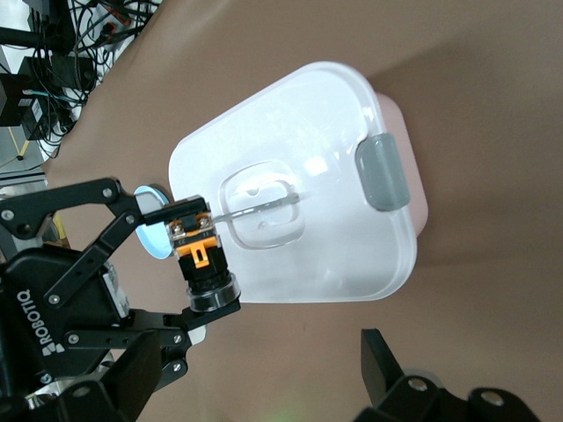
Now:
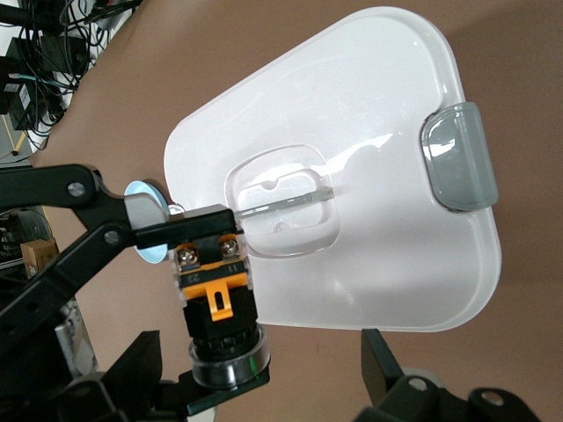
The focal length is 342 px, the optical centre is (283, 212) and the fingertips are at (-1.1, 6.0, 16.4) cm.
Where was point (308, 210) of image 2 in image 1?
[282, 211]
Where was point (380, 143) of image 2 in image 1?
[329, 161]
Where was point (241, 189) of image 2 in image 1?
[231, 195]
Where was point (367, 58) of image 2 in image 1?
[316, 99]
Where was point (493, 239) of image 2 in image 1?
[408, 231]
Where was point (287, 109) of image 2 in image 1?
[262, 134]
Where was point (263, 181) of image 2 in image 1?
[248, 189]
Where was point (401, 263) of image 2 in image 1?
[347, 250]
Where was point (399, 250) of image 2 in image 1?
[346, 240]
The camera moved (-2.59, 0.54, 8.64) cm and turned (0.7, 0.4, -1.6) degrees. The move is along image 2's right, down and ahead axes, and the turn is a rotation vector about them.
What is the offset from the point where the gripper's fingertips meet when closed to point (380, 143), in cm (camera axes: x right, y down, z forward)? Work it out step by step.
In image 1: (329, 161)
Lens distortion: small
With the camera's turn undone = (329, 161) rotated by (-0.7, -0.4, 1.6) degrees = (328, 167)
Parallax in x = 328 - 380 = -52 px
Pixels from centre = 328 - 283 = 45 px
Depth = (focal length * move right - pixels from centre * move ahead) / parallax = (342 * (-2.59) - 45 * 8.64) / (-52) = (-885.78 - 388.8) / (-52) = -1274.58 / (-52) = 24.5 cm
Right of the camera = (x - centre x) * depth / focal length = (380 - 283) * 24.5 / 342 = 6.9 cm
Down from the camera = (y - centre y) * depth / focal length = (143 - 212) * 24.5 / 342 = -4.9 cm
From the fingertips = (right, down, depth) - fingertips = (6.9, -4.9, 24.5) - (-1.1, 6.0, 16.4) = (8.0, -10.9, 8.1) cm
Between the fingers? no
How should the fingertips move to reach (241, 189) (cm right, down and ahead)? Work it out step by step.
In image 1: (231, 195)
Lens distortion: small
With the camera's turn undone = (231, 195) rotated by (-0.7, -0.4, 1.6) degrees = (229, 198)
Parallax in x = 229 - 241 = -12 px
Pixels from centre = 229 - 283 = -54 px
Depth = (focal length * move right - pixels from centre * move ahead) / parallax = (342 * (-2.59) - (-54) * 8.64) / (-12) = (-885.78 - (-466.56)) / (-12) = -419.22 / (-12) = 34.9 cm
Right of the camera = (x - centre x) * depth / focal length = (241 - 283) * 34.9 / 342 = -4.3 cm
Down from the camera = (y - centre y) * depth / focal length = (189 - 212) * 34.9 / 342 = -2.3 cm
From the fingertips = (right, down, depth) - fingertips = (-4.3, -2.3, 34.9) - (-1.1, 6.0, 16.4) = (-3.2, -8.3, 18.5) cm
Between the fingers? no
